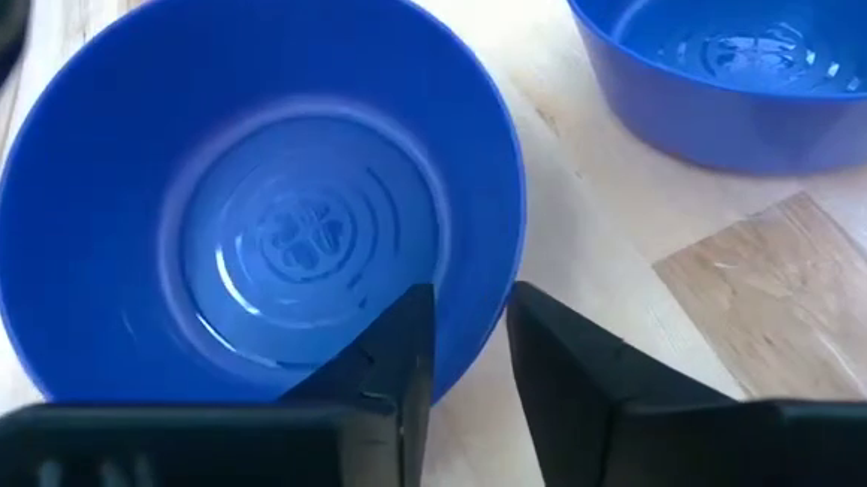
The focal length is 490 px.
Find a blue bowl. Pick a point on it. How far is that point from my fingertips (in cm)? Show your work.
Where the fingertips would meet: at (475, 307), depth ≈ 11.0 cm
Blue bowl: at (263, 174), depth ≈ 15.1 cm
Forward = object depth − fingertip depth = 15.1 − 11.0 = 4.1 cm
Right of the fingertips ≈ -6.2 cm
Down from the fingertips ≈ -3.4 cm
Total distance = √(forward² + right² + down²) = √(4.1² + (-6.2)² + (-3.4)²) = 8.2 cm
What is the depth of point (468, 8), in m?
0.21
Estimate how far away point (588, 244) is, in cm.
14.7
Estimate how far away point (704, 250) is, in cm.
13.7
